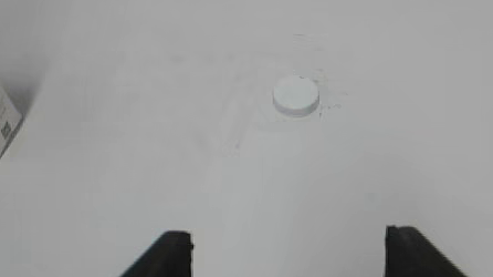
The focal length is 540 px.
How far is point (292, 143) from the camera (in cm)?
42.5
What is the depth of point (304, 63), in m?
0.479
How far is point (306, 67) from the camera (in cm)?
47.7
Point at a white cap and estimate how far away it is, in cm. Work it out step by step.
Position in the image: (296, 94)
Opposite edges: (273, 96), (318, 96)
Apparent size = 318 − 273 = 45 px
Actual size ≈ 3.8 cm
Depth = focal length × actual size ÷ apparent size = 540 × 3.8 ÷ 45 = 45.6 cm
